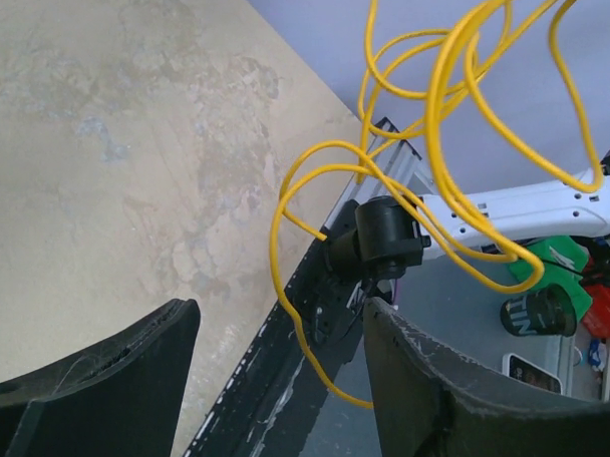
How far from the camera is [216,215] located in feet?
1.662

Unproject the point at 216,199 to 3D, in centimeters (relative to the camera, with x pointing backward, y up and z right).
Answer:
(-51.3, 3.4, -10.6)

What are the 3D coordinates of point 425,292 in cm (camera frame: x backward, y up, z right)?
(-66.3, -9.8, 18.6)

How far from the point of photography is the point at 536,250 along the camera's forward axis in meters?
0.769

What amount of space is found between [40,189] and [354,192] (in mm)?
410

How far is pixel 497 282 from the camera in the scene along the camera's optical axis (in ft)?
2.527

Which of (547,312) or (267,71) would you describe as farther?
(547,312)

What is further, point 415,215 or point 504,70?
point 504,70

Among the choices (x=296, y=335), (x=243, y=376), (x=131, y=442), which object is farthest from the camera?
(x=296, y=335)

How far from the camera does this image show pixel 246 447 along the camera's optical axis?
1.418 ft

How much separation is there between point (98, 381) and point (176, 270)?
1.297ft

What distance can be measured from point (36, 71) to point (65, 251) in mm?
195

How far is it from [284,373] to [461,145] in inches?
18.75

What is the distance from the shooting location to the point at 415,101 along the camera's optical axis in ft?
2.318

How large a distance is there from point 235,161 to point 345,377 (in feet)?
0.992

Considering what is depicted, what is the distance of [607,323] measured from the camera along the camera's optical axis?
101.47 inches

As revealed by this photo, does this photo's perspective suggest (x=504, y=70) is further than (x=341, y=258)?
Yes

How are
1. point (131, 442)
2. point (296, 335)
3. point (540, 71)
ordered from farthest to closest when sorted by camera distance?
1. point (540, 71)
2. point (296, 335)
3. point (131, 442)

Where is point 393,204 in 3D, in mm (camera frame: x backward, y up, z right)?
(-472, 26, 97)

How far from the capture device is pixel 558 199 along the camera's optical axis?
429 millimetres

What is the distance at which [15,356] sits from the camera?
35.2 cm

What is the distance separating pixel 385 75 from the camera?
0.678 metres

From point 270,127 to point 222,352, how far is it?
0.312 meters
